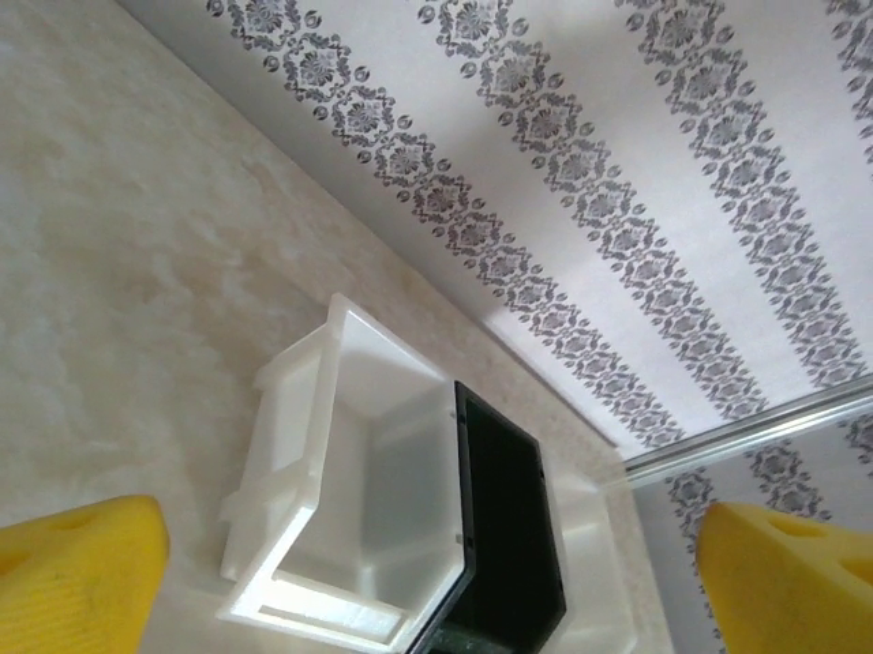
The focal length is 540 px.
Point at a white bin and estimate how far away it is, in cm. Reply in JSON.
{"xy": [344, 552], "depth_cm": 34.8}
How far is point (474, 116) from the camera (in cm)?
51.4
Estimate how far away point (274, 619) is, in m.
0.26
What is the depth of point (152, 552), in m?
0.09
